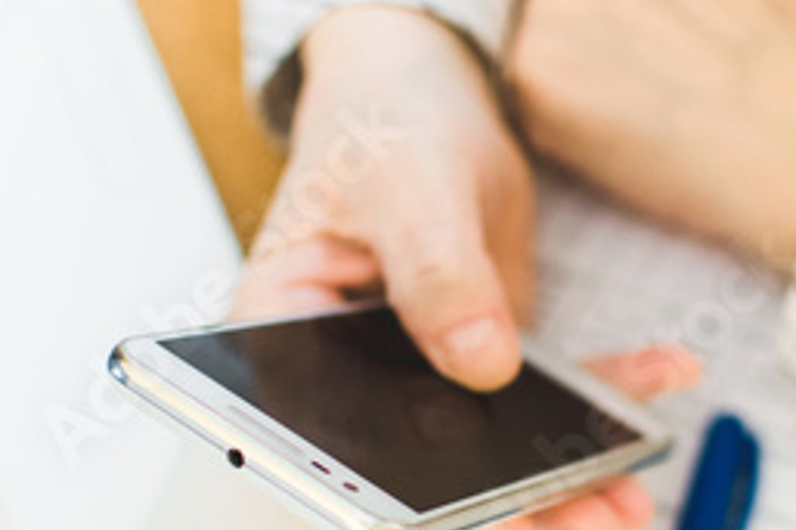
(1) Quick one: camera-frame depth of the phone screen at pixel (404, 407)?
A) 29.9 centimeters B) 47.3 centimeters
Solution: B
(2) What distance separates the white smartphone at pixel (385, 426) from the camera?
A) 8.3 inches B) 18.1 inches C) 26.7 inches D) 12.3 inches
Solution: B
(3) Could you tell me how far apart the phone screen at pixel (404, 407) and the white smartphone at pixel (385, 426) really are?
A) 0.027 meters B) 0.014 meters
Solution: B
